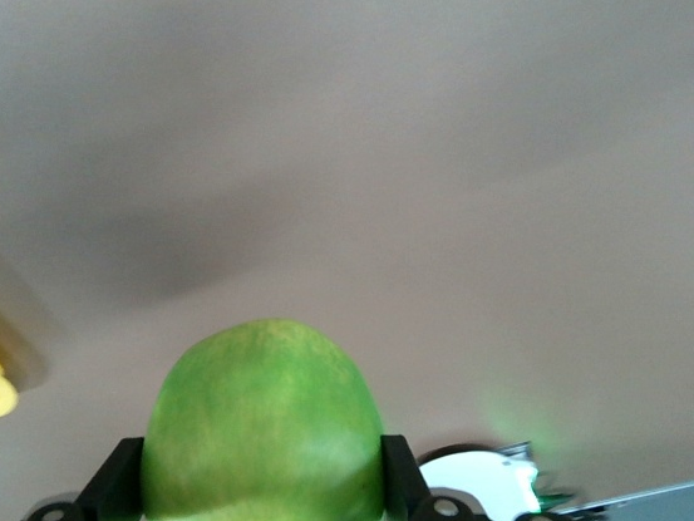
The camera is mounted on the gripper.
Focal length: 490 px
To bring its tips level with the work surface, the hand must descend 0.228 m.
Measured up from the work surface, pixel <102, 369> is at 0.000 m.
